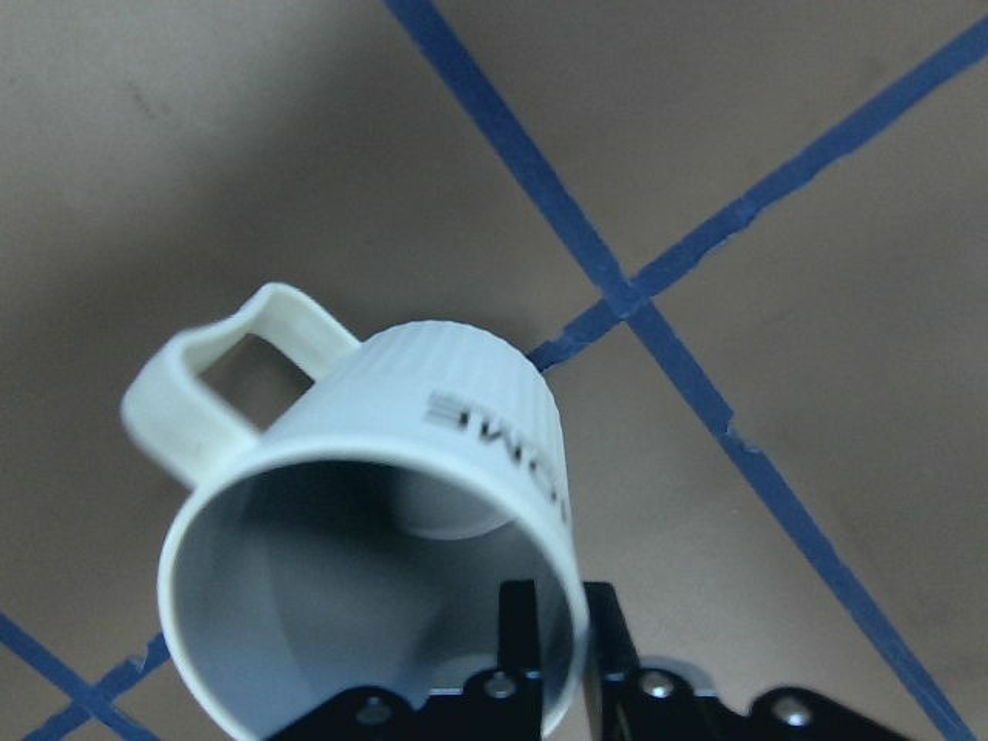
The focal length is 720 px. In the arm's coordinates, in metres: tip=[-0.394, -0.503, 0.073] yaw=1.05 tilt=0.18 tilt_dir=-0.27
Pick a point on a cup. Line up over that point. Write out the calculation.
Cup: pixel (297, 554)
Going straight down, the gripper lands at: (550, 613)
Gap right in the image ≈ -0.066 m
Gap up in the image ≈ 0.000 m
Image right, in the arm's axes = (cos(yaw), sin(yaw)) = (cos(1.05), sin(1.05)) = (0.498, 0.867)
Image up, in the arm's axes = (-sin(yaw), cos(yaw)) = (-0.867, 0.498)
Move = gap right * image right + gap up * image up = -0.066 * (0.498, 0.867) + 0.000 * (-0.867, 0.498) = (-0.033, -0.057) m
New position = tip + move = (-0.394, -0.503) + (-0.033, -0.057) = (-0.427, -0.560) m
Length of the move = sqrt((-0.033)^2 + (-0.057)^2) = 0.066 m
Lined up before the move (within 0.02 m)? 0.066 >= 0.02, so no
